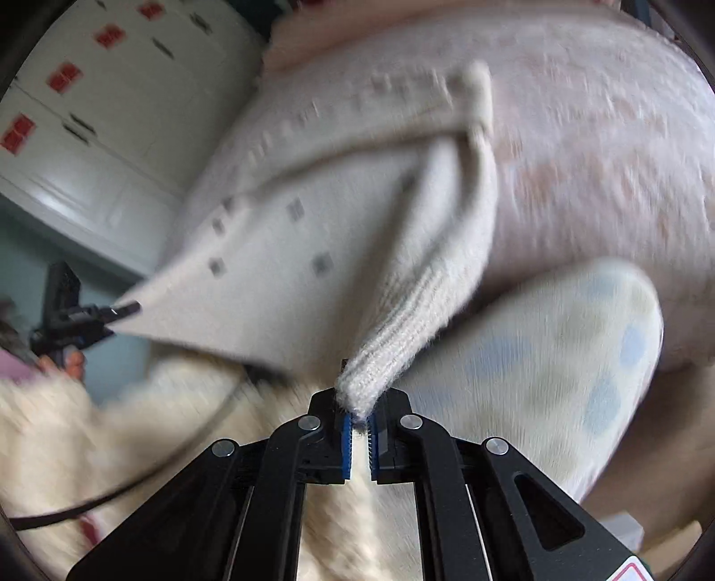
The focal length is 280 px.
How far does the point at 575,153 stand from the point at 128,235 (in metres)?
1.646

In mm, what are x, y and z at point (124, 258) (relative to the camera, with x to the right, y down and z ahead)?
(-1181, -207, 1019)

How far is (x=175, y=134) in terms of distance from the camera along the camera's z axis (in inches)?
44.89

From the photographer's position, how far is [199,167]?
4.412 ft

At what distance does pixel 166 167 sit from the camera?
1.146 meters

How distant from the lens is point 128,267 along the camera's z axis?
3.448ft

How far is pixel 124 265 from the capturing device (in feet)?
3.372

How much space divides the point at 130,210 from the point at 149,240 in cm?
20.2

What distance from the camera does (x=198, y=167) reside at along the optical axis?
4.369 ft

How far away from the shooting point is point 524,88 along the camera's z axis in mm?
296

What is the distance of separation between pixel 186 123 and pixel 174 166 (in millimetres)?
302

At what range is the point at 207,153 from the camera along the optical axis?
136.4 cm

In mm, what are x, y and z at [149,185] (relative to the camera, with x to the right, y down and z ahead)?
(-1121, -613, 1076)

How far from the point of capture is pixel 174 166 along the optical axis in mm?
1196

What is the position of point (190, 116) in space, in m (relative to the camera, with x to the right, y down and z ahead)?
(-1.028, -1.119, 1.182)
